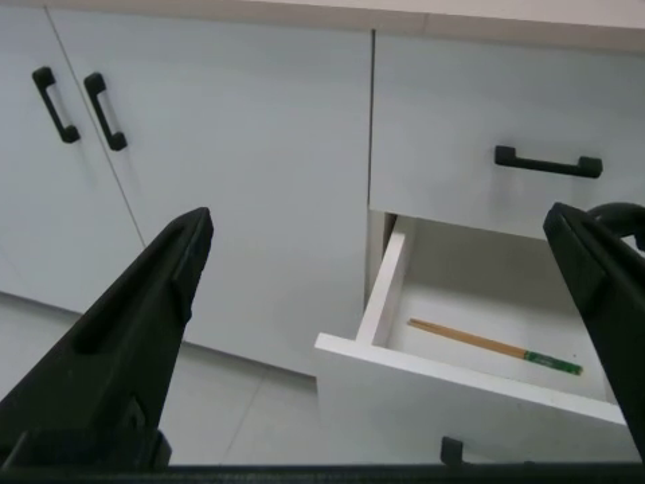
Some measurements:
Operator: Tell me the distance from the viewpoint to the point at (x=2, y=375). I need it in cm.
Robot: 99.0 cm
